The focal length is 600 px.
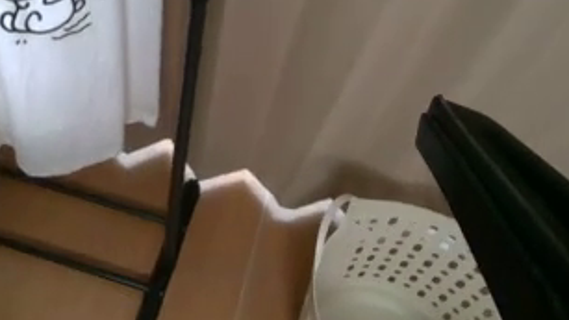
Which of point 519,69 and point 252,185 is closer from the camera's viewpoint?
point 519,69

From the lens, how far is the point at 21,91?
715 mm

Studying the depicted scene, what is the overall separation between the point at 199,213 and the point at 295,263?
8.92 inches

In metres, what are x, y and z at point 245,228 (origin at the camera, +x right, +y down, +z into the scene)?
(-0.087, 0.147, 1.291)

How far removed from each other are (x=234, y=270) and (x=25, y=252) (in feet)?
1.405

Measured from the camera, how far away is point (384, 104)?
1034 millimetres

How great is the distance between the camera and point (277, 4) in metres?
0.915

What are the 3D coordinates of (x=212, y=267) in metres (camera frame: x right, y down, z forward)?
(-0.150, 0.221, 1.222)

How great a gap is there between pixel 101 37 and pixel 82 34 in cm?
2.9

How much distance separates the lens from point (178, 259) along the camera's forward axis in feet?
3.971

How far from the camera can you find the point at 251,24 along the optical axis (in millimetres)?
952

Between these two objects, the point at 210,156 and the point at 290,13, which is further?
the point at 210,156

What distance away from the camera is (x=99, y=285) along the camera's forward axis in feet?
3.734

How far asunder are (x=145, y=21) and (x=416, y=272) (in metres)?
0.697

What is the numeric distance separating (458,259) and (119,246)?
0.634 meters

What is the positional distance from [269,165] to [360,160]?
19.7 cm

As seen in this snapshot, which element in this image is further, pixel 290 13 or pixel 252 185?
pixel 252 185

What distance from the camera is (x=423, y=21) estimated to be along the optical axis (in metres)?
0.885

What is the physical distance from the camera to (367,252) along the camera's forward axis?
1.153 m

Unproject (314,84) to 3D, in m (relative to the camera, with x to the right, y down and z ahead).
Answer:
(0.046, -0.128, 1.033)

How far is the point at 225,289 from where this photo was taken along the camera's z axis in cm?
120.0
